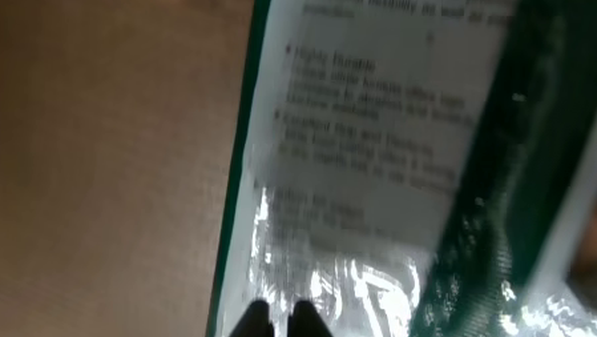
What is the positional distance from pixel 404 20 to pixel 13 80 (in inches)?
4.38

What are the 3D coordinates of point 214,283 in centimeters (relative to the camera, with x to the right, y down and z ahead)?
(-2.5, 3.4, 12.8)

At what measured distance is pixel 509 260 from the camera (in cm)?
10.4

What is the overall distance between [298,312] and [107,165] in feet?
0.246

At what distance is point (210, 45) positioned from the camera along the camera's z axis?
11.1cm

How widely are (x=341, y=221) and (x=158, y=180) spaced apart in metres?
0.054

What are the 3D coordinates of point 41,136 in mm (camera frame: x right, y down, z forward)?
(-78, -10, 126)

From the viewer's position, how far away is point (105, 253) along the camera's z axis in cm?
13.3

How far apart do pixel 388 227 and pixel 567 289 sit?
4.2 cm

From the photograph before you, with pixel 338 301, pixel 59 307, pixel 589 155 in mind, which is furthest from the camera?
pixel 59 307

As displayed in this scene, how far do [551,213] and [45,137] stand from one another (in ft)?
0.450

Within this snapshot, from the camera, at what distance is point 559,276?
0.331 ft

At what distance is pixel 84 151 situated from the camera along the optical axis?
0.410 feet

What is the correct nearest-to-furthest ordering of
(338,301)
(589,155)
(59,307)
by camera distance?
(589,155)
(338,301)
(59,307)

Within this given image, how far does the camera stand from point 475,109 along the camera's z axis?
0.100m

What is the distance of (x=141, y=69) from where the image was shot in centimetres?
11.6

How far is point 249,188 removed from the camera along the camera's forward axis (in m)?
0.117

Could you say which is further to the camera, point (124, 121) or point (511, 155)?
point (124, 121)

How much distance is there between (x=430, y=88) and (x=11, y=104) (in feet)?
0.392

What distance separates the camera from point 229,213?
121 millimetres

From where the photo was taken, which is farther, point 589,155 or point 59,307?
point 59,307

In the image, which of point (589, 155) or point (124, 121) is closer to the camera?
point (589, 155)

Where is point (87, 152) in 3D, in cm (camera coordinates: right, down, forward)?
(-6.3, -0.5, 12.5)
